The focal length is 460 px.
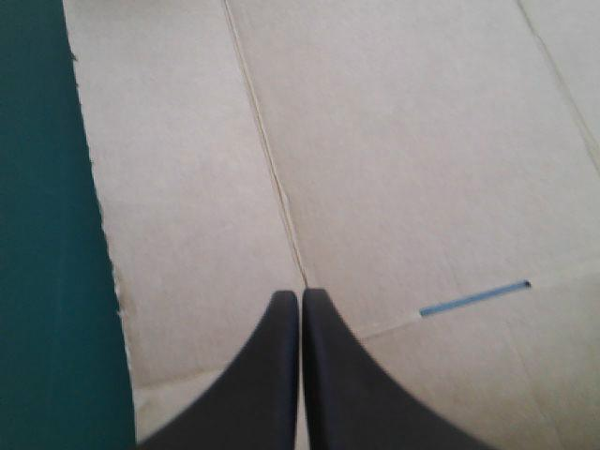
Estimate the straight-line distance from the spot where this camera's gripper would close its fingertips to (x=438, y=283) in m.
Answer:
0.148

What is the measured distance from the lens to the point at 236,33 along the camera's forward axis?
287mm

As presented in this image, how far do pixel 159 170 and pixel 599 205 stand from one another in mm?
243

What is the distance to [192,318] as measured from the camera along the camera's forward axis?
260 mm

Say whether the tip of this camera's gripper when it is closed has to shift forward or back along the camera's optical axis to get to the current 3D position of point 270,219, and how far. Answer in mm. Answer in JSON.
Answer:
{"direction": "forward", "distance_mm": 145}

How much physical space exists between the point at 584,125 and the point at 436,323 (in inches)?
5.25

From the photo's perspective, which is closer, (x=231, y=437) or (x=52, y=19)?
(x=231, y=437)

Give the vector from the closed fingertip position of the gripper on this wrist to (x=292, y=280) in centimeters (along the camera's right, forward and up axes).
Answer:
(-0.4, 13.7, -1.2)

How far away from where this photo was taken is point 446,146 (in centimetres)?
25.9

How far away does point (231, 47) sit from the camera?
286 mm

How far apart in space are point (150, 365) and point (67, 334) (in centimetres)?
5.2

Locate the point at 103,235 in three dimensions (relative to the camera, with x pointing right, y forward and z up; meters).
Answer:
(-0.114, 0.276, -0.020)

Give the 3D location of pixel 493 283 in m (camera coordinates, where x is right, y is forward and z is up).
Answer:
(0.103, 0.244, -0.043)

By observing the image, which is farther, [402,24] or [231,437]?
[402,24]

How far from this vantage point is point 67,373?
263mm

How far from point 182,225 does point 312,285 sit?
84 millimetres

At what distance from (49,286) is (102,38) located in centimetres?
15.7

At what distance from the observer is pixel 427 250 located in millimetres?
251

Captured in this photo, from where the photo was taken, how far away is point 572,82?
25.7 cm

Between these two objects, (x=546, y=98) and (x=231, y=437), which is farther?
(x=546, y=98)

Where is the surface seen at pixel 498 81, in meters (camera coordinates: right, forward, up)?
(0.113, 0.262, 0.068)

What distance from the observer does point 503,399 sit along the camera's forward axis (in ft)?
0.771

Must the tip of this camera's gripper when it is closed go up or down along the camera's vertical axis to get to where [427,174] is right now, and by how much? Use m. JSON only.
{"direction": "up", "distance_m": 0.046}

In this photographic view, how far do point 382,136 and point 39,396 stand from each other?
0.242m

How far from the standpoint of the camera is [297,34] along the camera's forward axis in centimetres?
28.2
